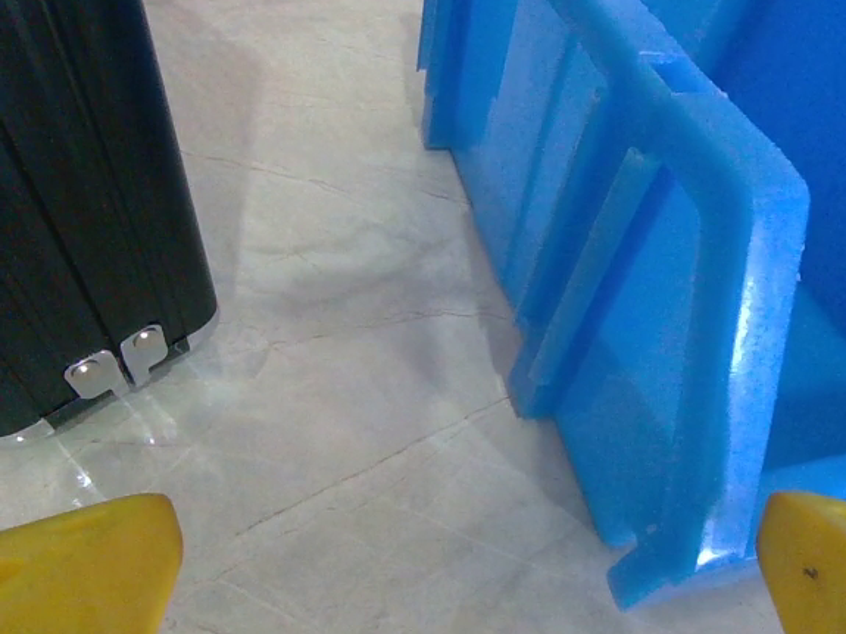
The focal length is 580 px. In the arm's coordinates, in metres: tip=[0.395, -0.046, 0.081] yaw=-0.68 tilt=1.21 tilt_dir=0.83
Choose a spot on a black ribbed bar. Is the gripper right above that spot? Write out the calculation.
Black ribbed bar: pixel (87, 174)
Where the gripper would land: (422, 629)
Offset right in the picture ≈ -0.074 m
Offset up in the picture ≈ 0.053 m
Picture right, in the arm's axes = (cos(yaw), sin(yaw)) = (cos(-0.68), sin(-0.68)) = (0.778, -0.629)
Picture up, in the arm's axes = (-sin(yaw), cos(yaw)) = (0.629, 0.778)
Move = offset right × picture right + offset up × picture up = -0.074 × (0.778, -0.629) + 0.053 × (0.629, 0.778) = (-0.024, 0.088) m
Target = tip + move = (0.395, -0.046) + (-0.024, 0.088) = (0.371, 0.042) m
Length of the move = √((-0.024)² + 0.088²) = 0.091 m
Lined up (within 0.02 m)? 0.091 ≥ 0.02, so no
